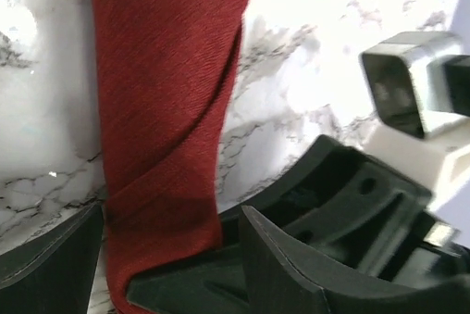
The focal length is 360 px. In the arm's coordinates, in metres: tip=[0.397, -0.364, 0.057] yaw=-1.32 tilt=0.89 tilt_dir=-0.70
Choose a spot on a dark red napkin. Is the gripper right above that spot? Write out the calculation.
Dark red napkin: at (168, 12)
Going straight down, the gripper lands at: (169, 215)
Error right in the picture ~ -0.004 m
Error up in the picture ~ 0.077 m
Picture right, in the arm's axes = (cos(yaw), sin(yaw)) = (cos(-1.32), sin(-1.32)) = (0.248, -0.969)
Picture up, in the arm's axes = (-sin(yaw), cos(yaw)) = (0.969, 0.248)
Move = error right * picture right + error up * picture up = -0.004 * (0.248, -0.969) + 0.077 * (0.969, 0.248) = (0.074, 0.023) m
Goal = tip + move = (0.397, -0.364) + (0.074, 0.023) = (0.471, -0.341) m
Distance to move = sqrt(0.074**2 + 0.023**2) = 0.077 m
Lined up (within 0.02 m)? 0.077 >= 0.02, so no
